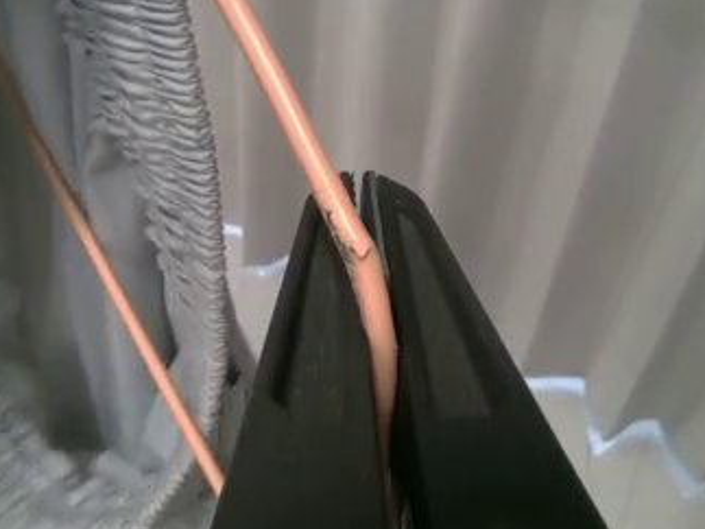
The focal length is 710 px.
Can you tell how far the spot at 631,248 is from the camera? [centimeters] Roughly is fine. 121 centimeters.
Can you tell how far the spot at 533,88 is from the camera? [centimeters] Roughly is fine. 113 centimeters.
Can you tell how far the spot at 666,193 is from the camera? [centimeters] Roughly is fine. 112 centimeters.
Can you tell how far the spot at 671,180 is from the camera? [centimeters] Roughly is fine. 110 centimeters.
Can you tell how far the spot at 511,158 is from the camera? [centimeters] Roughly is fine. 123 centimeters.
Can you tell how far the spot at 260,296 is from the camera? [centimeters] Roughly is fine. 159 centimeters.
